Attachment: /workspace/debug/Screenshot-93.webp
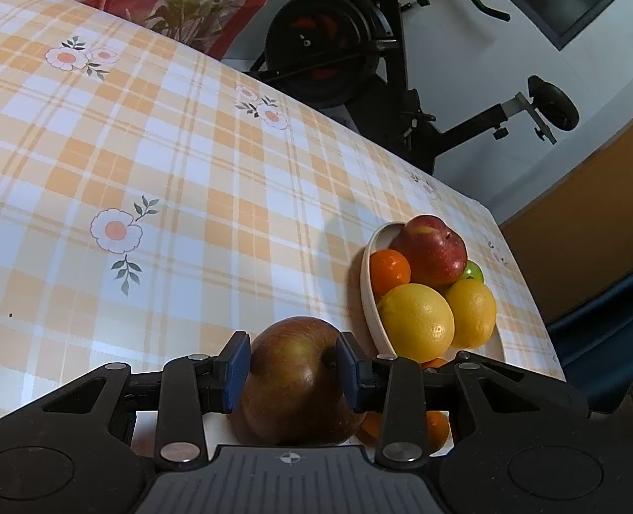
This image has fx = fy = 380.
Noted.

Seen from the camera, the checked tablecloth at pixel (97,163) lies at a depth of 20 cm.
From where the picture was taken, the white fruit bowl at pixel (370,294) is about 26 cm away.
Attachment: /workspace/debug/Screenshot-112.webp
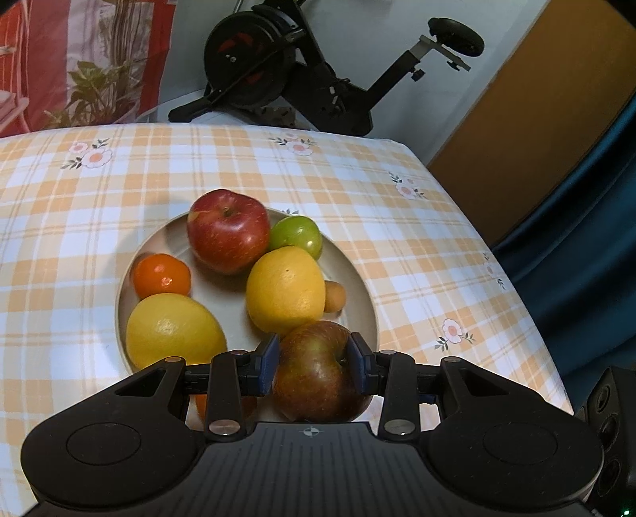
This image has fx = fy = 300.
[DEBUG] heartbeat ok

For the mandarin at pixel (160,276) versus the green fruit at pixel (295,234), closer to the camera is the mandarin.
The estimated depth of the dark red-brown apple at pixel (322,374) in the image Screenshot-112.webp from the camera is 13 cm.
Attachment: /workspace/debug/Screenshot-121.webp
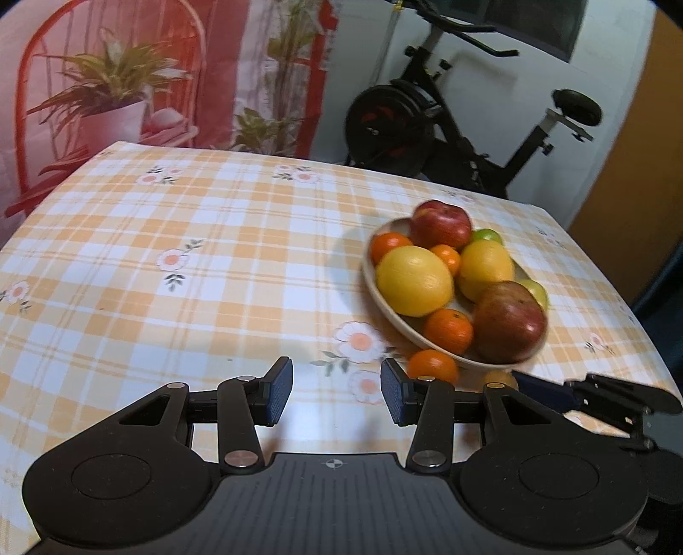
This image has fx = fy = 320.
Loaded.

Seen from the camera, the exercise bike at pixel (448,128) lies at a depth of 111 cm.
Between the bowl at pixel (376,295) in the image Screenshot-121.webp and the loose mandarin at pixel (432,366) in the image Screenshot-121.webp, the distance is 7 cm.
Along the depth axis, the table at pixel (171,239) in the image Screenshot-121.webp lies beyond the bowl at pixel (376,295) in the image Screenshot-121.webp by 4 cm.
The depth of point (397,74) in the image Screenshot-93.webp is 116 cm.
